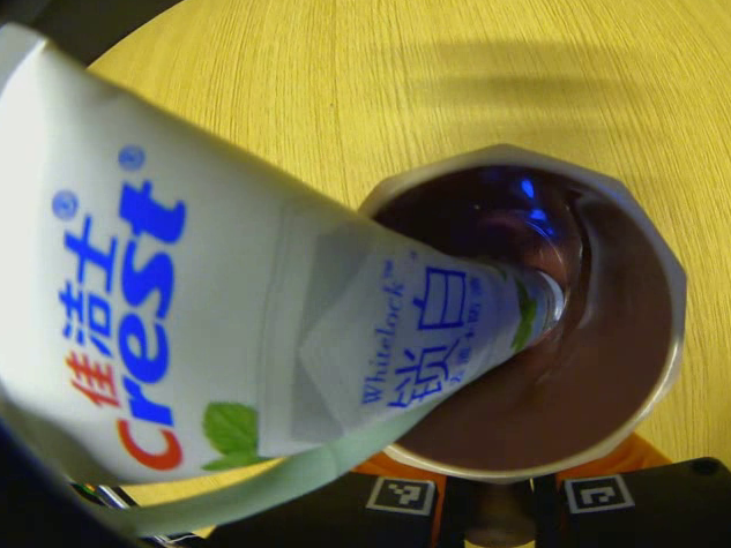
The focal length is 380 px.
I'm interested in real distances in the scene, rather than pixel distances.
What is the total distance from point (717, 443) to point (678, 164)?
0.749 feet

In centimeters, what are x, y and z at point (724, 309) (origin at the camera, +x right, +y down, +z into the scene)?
(21.2, 3.4, 14.5)

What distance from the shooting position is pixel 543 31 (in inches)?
6.85

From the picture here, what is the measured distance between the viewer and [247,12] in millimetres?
227

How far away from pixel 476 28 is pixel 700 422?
0.34m

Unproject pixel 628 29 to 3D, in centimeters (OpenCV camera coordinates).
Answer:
(16.7, -20.0, 15.5)

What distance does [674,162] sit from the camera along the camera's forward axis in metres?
0.16

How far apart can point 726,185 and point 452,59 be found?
212 mm

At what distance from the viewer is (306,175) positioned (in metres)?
0.22

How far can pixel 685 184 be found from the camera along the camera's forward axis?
157 mm

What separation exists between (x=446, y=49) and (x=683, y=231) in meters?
0.20

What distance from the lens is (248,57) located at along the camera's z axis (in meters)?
0.23

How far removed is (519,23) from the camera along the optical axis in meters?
0.18

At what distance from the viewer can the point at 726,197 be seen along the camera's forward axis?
14.8 centimetres

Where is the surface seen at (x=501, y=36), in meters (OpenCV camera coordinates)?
(0.074, -0.176, 0.182)

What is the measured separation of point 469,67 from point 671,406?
276 millimetres

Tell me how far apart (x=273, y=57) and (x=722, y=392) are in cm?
41.1

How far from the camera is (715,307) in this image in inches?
5.80
